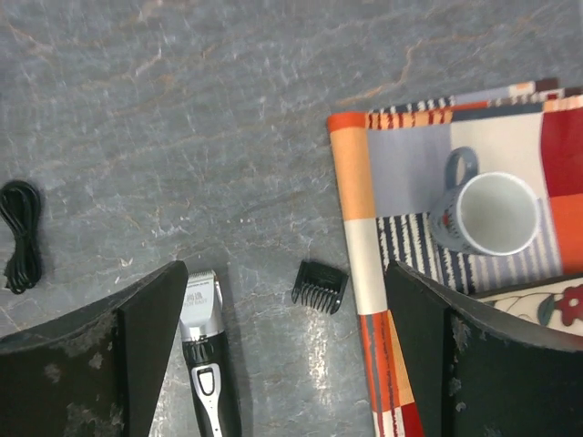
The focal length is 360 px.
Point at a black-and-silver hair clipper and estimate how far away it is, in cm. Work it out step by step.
Position in the image: (205, 345)
Edges: (186, 359), (228, 352)
Size in pixels = √((228 - 186)² + (359 - 352)²) = 43 px
Real size ≈ 3.7 cm
Distance from the camera = focal length × real size / size in pixels = 360 × 3.7 / 43 = 31.0 cm
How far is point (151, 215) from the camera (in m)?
0.363
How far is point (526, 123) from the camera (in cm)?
38.8
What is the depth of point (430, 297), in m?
0.103
